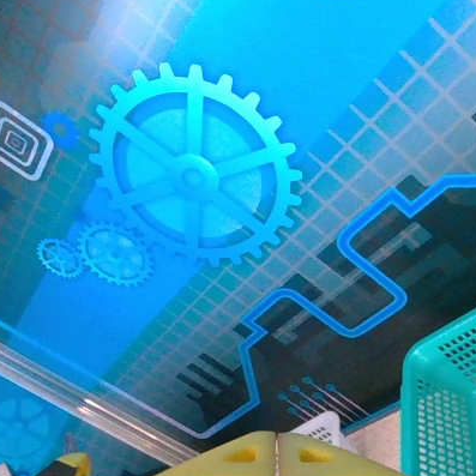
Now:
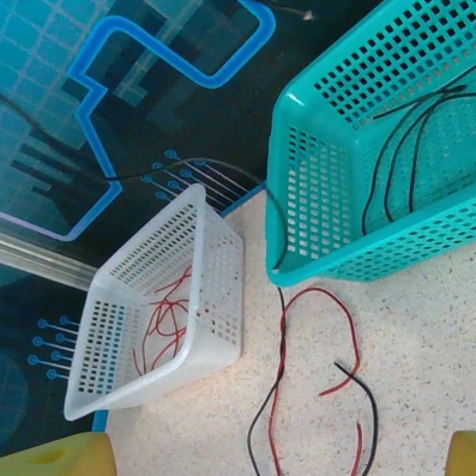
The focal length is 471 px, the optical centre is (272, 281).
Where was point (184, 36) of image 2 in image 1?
[334, 303]
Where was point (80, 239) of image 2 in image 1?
[213, 438]
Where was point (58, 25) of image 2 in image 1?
[243, 292]
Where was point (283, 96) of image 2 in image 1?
[412, 353]
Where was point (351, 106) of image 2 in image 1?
[470, 364]
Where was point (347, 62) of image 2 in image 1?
[466, 334]
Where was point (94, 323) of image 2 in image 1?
out of view
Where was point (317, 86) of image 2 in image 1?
[440, 348]
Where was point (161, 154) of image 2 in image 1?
[299, 379]
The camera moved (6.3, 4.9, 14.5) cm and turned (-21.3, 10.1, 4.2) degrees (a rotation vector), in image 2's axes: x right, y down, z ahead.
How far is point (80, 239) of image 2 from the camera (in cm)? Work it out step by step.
Same point in image 1: (213, 438)
Lens distortion: small
With the camera's turn undone = (213, 438) rotated by (21.3, -10.1, -4.2) degrees = (136, 266)
Shift in x = 136 - 80 = 56 px
Pixels from centre = 136 - 272 = -136 px
Depth = (focal length × move right - pixels from centre × move ahead) / shift = (471 × 6.3 - (-136) × 14.5) / 56 = (2967.3 - (-1972)) / 56 = 4939.3 / 56 = 88.2 cm
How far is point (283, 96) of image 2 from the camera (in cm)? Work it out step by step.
Same point in image 1: (412, 353)
Lens distortion: small
With the camera's turn undone = (412, 353) rotated by (21.3, -10.1, -4.2) degrees = (324, 169)
Shift in y = 169 - 96 = 73 px
Pixels from centre = 169 - 281 = -112 px
Depth = (focal length × move down - pixels from centre × move ahead) / shift = (471 × 4.9 - (-112) × 14.5) / 73 = (2307.9 - (-1624)) / 73 = 3931.9 / 73 = 53.9 cm
